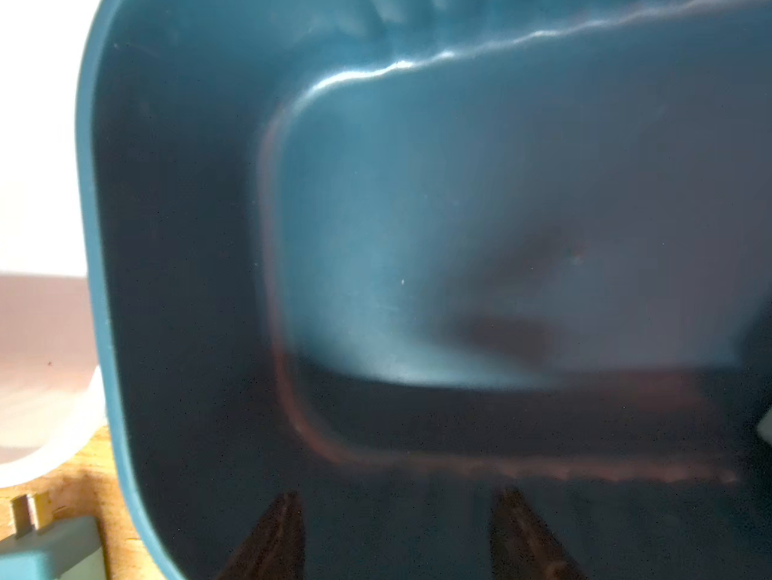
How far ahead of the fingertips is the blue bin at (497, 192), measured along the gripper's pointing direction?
The forward distance from the fingertips along the gripper's pointing direction to the blue bin at (497, 192) is 3.0 inches.
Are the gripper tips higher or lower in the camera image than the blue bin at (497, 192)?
In the camera image, the gripper tips appear lower than the blue bin at (497, 192).
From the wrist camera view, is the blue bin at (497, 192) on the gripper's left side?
nope
